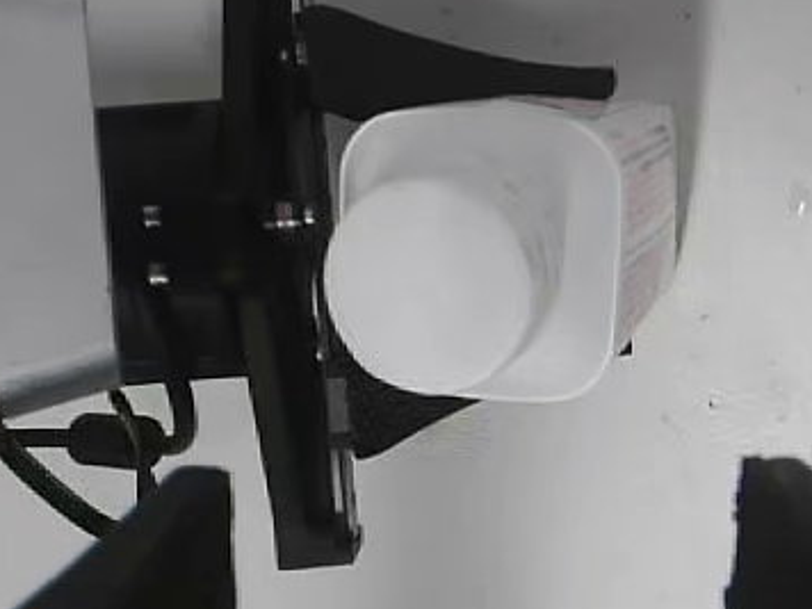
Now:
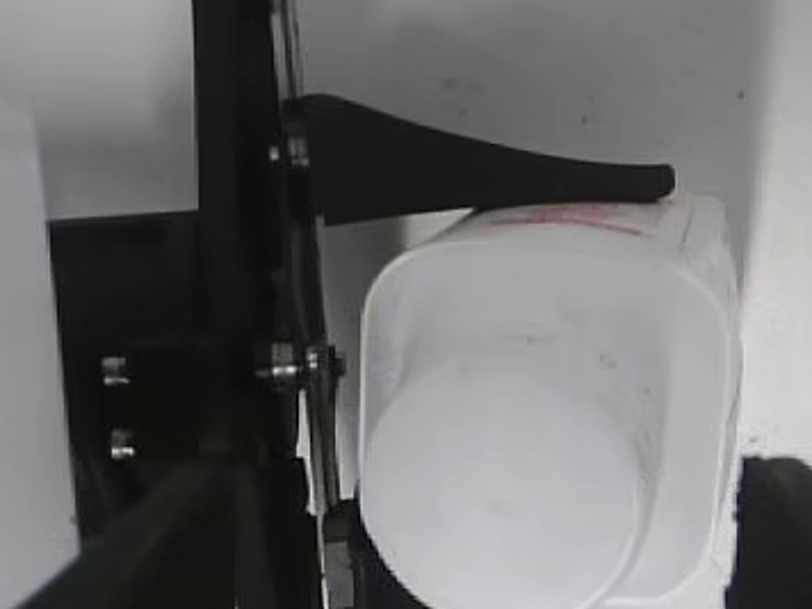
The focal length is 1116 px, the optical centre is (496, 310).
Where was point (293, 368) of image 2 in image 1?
[293, 222]
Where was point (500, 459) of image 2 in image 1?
[422, 253]
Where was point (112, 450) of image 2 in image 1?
[150, 278]
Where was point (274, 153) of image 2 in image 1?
[284, 55]
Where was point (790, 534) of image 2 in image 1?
on the gripper
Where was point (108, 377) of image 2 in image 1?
[147, 220]
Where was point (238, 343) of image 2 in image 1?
[250, 202]
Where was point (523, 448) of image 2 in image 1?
[438, 244]
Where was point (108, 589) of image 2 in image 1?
on the gripper
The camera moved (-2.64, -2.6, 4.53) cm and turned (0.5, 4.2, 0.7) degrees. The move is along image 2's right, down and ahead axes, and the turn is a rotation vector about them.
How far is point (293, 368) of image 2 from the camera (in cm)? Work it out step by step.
Match in image 1: (293, 222)
Lens distortion: small
Corrected for the turn = (293, 222) rotated by (-0.5, -4.2, -0.7) degrees = (206, 233)
Parallax in y = 233 − 368 = -135 px
Pixels from centre = 233 − 310 = -77 px
Depth = (focal length × move down − pixels from centre × move ahead) ÷ parallax = (1116 × (-2.6) − (-77) × 4.53) ÷ (-135) = (-2901.6 − (-348.81)) ÷ (-135) = -2552.79 ÷ (-135) = 18.9 cm
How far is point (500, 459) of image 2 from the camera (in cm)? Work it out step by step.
Match in image 1: (422, 253)
Lens distortion: small
Corrected for the turn = (422, 253) rotated by (-0.5, -4.2, -0.7) degrees = (339, 264)
Parallax in y = 264 − 459 = -195 px
Pixels from centre = 264 − 310 = -46 px
Depth = (focal length × move down − pixels from centre × move ahead) ÷ parallax = (1116 × (-2.6) − (-46) × 4.53) ÷ (-195) = (-2901.6 − (-208.38)) ÷ (-195) = -2693.22 ÷ (-195) = 13.8 cm
